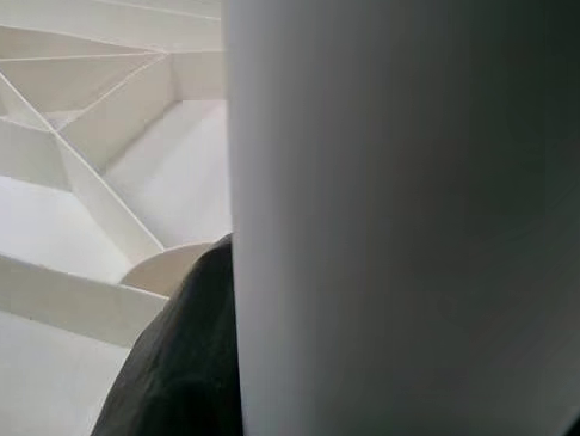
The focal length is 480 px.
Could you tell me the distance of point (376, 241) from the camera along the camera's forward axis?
5.3 centimetres

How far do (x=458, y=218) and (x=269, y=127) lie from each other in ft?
0.076

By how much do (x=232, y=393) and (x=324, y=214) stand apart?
25 mm

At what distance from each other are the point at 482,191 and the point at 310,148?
0.018 m

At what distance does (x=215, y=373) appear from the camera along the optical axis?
59mm

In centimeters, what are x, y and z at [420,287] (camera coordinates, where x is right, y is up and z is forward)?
(1.5, -0.8, 5.4)

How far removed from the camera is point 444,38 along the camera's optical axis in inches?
1.68

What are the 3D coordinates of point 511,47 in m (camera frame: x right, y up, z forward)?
(0.020, 0.015, 0.042)

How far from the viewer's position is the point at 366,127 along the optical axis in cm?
4.8

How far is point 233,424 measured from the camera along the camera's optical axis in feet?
0.200

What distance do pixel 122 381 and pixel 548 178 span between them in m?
0.058

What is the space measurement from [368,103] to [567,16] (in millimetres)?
19

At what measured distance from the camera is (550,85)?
4.3 cm

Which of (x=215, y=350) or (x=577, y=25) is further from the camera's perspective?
(x=215, y=350)

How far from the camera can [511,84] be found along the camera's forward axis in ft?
0.141

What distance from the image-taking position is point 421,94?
4.5 cm

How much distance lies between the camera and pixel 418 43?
4.4 cm

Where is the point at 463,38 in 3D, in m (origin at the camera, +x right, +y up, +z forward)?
(0.016, 0.016, 0.042)
